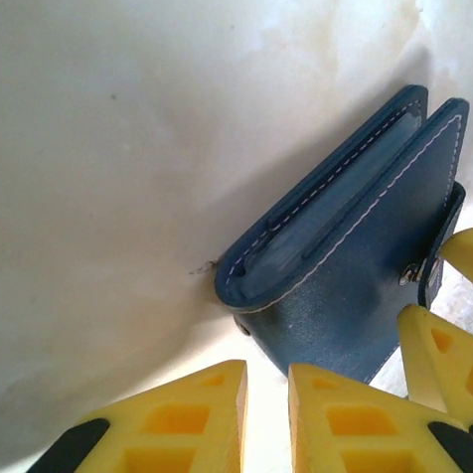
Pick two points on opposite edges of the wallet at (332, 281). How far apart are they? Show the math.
True size ≈ 7.4 cm
Endpoints: (263, 349), (458, 160)
Size in pixels = √((458 − 263)² + (349 − 160)²) = 272 px
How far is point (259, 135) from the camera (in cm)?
7.7
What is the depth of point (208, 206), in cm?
7.7
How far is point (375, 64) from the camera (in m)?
0.09
